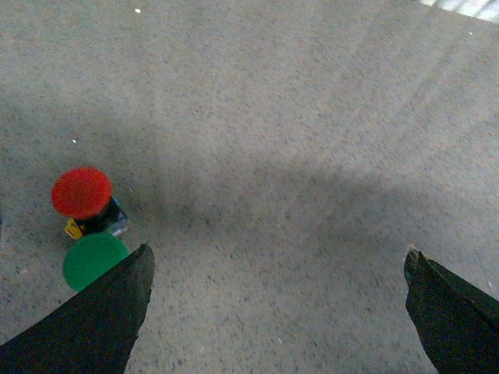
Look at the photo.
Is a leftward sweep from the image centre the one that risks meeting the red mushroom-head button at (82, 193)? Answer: yes
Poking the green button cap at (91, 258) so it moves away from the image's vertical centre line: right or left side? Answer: right
